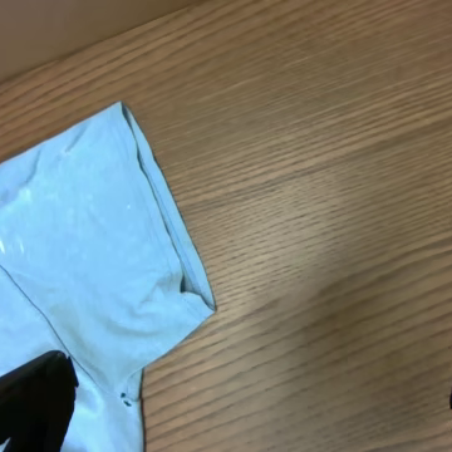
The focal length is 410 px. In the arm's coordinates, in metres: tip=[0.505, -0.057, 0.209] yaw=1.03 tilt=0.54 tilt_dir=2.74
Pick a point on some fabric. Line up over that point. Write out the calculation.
Fabric: pixel (48, 264)
Going straight down, the gripper lands at: (288, 300)
Gap right in the picture ≈ -0.194 m
Gap up in the picture ≈ 0.026 m
Picture right, in the arm's axes = (cos(yaw), sin(yaw)) = (cos(1.03), sin(1.03)) = (0.515, 0.857)
Picture up, in the arm's axes = (-sin(yaw), cos(yaw)) = (-0.857, 0.515)
Move = gap right * picture right + gap up * picture up = -0.194 * (0.515, 0.857) + 0.026 * (-0.857, 0.515) = (-0.122, -0.153) m
New position = tip + move = (0.505, -0.057) + (-0.122, -0.153) = (0.383, -0.210) m
Distance to move = sqrt((-0.122)^2 + (-0.153)^2) = 0.196 m
Lined up already (within 0.02 m)? 0.196 >= 0.02, so no
